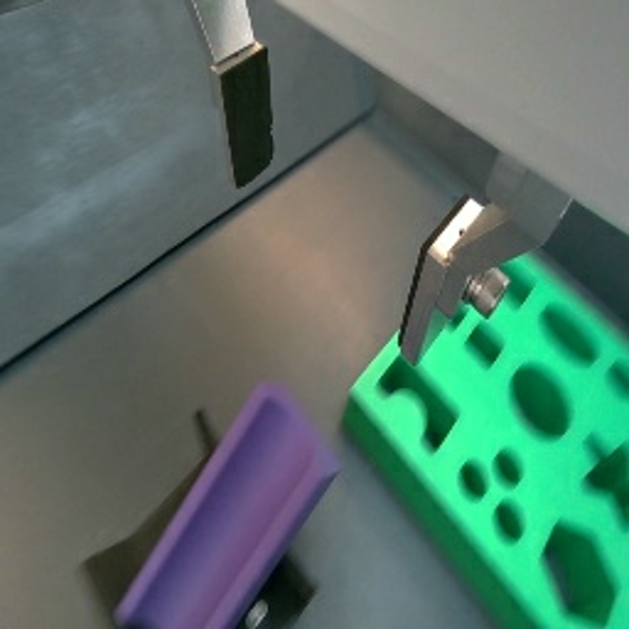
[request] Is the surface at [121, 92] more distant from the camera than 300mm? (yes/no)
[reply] yes
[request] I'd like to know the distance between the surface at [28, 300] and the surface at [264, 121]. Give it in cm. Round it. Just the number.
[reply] 31
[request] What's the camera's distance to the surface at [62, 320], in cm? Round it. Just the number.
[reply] 36
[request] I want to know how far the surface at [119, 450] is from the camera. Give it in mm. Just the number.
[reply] 325
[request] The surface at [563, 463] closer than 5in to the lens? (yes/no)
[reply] no
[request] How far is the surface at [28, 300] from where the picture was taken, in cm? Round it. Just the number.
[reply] 35
